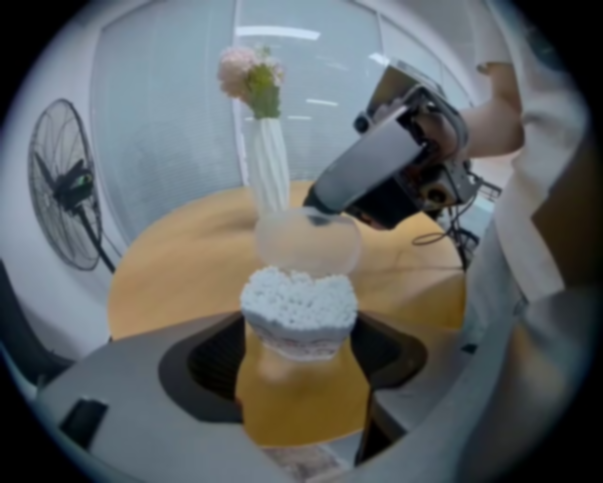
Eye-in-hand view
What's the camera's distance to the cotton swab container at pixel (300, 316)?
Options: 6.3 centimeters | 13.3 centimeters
6.3 centimeters
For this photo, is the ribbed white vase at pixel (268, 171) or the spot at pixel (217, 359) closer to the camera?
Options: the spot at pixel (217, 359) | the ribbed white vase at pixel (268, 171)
the spot at pixel (217, 359)
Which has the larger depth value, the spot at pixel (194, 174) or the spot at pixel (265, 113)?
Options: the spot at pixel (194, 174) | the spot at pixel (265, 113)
the spot at pixel (194, 174)
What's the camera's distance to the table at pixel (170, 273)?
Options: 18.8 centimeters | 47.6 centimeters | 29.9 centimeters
18.8 centimeters
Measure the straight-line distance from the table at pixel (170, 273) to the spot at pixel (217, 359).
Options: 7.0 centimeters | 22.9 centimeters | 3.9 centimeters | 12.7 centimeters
22.9 centimeters
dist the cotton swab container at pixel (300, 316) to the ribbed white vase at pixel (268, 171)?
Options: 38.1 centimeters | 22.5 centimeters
22.5 centimeters
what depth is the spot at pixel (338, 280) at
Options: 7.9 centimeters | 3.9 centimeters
7.9 centimeters
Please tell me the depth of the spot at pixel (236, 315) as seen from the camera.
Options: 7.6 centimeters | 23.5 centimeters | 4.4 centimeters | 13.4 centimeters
7.6 centimeters
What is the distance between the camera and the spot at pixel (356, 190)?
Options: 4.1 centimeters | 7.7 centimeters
7.7 centimeters
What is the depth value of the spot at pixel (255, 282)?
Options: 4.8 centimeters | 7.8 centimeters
7.8 centimeters
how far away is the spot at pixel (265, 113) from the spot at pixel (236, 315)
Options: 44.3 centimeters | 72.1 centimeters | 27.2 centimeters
27.2 centimeters
